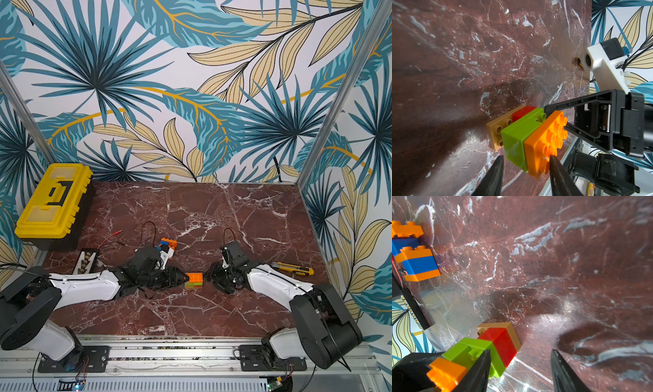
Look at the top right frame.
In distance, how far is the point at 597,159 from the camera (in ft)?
1.065

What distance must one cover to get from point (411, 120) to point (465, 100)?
0.128 feet

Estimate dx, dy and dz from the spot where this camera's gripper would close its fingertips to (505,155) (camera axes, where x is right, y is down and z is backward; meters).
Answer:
(-0.018, 0.001, -0.009)

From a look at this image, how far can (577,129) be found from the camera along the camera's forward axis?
130mm

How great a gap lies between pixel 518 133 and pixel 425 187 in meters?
0.084

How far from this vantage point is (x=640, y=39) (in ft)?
1.351

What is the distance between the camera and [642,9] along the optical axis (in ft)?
1.276

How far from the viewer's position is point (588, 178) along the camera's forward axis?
0.314 meters

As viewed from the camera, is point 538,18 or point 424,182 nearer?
point 424,182

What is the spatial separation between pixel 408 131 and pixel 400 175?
0.029 meters

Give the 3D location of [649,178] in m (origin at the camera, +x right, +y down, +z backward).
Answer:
(0.302, 0.178, -0.250)

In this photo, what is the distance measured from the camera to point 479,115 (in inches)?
4.75

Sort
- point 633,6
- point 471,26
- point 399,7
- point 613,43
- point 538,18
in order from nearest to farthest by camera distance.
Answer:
point 399,7
point 471,26
point 613,43
point 538,18
point 633,6

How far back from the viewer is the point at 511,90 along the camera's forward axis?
153mm

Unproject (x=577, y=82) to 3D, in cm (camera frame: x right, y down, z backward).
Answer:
(19.1, -4.9, -37.6)

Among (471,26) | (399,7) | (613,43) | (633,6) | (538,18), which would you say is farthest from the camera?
(633,6)

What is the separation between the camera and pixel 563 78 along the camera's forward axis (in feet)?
0.930

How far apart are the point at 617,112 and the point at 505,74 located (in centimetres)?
13.4

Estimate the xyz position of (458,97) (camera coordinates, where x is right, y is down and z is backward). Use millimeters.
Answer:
(-59, -1, -104)

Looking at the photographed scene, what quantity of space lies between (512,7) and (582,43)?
1.155ft

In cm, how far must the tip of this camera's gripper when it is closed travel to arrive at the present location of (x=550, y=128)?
3.4

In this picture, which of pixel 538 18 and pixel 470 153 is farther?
pixel 538 18

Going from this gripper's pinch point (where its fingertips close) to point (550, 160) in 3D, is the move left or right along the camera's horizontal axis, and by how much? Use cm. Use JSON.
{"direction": "right", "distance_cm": 1.9}

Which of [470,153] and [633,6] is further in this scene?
[633,6]

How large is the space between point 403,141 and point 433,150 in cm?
2.0

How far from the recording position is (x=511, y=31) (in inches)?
5.72

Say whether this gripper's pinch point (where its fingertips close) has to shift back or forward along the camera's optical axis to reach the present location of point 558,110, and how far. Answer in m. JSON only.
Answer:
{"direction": "forward", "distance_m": 0.046}
